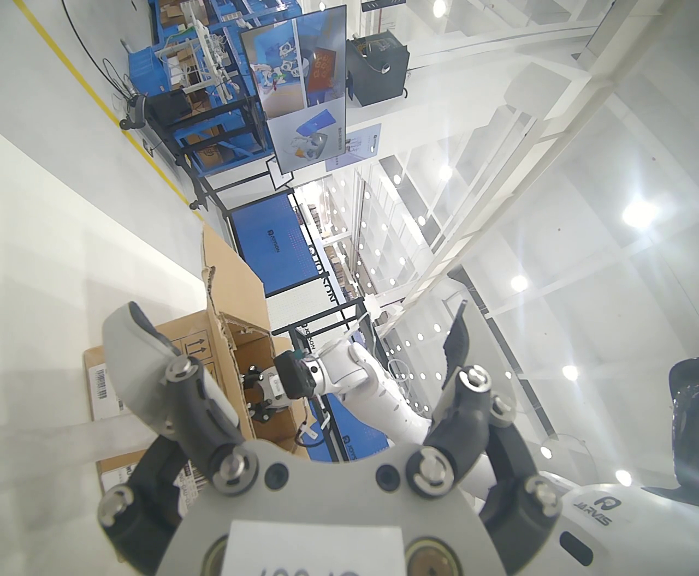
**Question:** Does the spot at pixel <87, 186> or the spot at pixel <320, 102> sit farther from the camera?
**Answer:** The spot at pixel <320, 102>

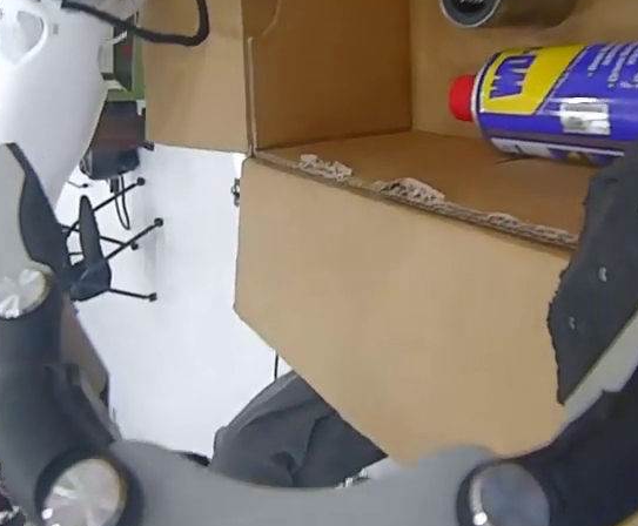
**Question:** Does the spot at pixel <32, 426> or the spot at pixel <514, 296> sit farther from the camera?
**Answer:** The spot at pixel <514, 296>

